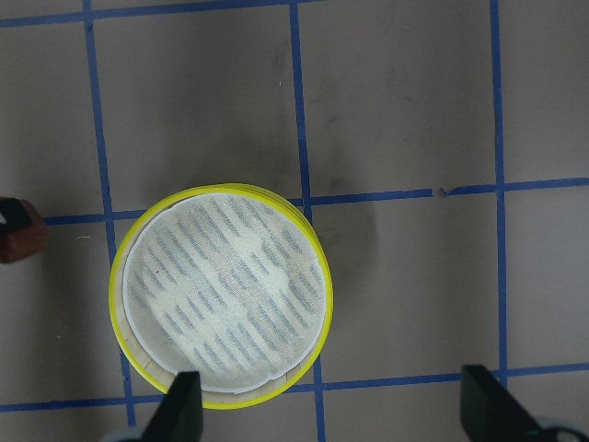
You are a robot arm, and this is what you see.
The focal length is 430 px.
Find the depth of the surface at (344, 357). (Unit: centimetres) ~54.7 centimetres
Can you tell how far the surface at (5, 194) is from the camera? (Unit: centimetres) ~52.3 centimetres
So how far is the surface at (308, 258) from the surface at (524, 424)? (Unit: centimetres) ~33.7 centimetres
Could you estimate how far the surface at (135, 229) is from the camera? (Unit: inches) ~15.9 inches
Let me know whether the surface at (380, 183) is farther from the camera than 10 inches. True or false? True
